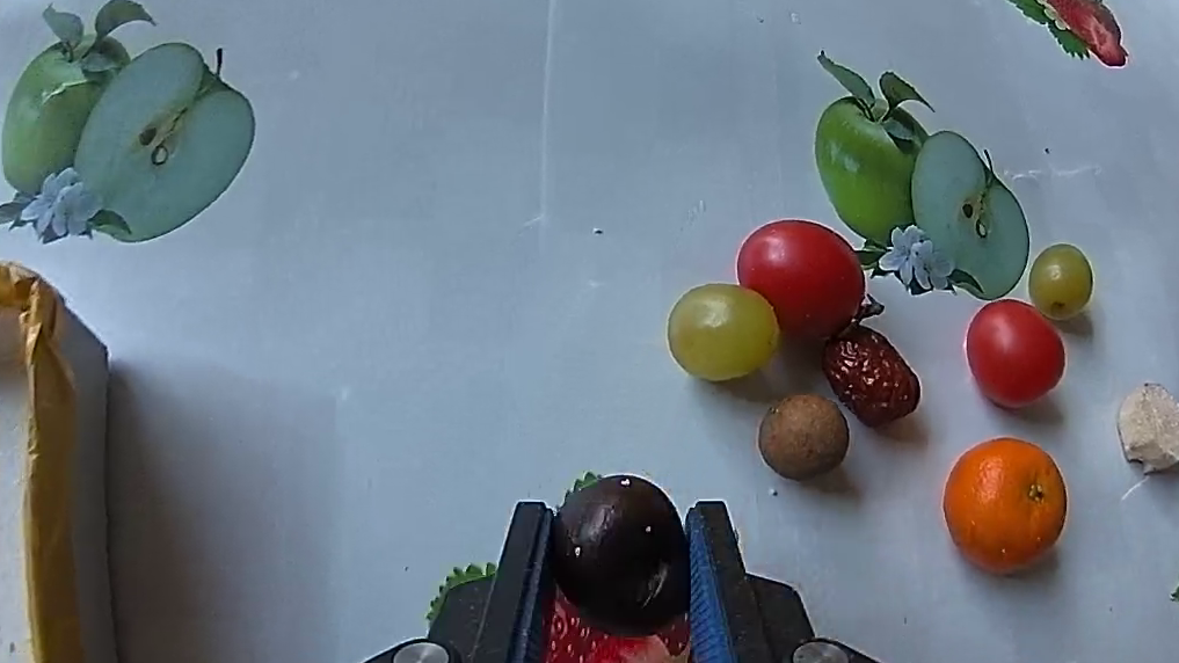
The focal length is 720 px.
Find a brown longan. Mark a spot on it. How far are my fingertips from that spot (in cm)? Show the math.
Where the fingertips would meet: at (616, 526), depth ≈ 13.1 cm
Brown longan: at (805, 435), depth ≈ 15.9 cm
Forward = object depth − fingertip depth = 15.9 − 13.1 = 2.8 cm
Right of the fingertips ≈ 4.3 cm
Down from the fingertips ≈ -1.3 cm
Straight-line distance = √(forward² + right² + down²) = √(2.8² + 4.3² + (-1.3)²) = 5.3 cm
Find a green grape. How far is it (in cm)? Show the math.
Location: (723, 330)
Opposite edges: (667, 345), (775, 319)
Apparent size = √((775 − 667)² + (345 − 319)²) = 111 px
Actual size ≈ 2.6 cm
Distance from the camera = focal length × actual size ÷ apparent size = 720 × 2.6 ÷ 111 = 16.9 cm
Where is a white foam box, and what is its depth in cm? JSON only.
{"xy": [63, 392], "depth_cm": 11.2}
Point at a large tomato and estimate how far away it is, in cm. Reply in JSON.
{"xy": [799, 276], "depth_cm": 16.8}
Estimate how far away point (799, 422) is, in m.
0.16
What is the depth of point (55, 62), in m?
0.16
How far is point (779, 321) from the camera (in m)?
0.17
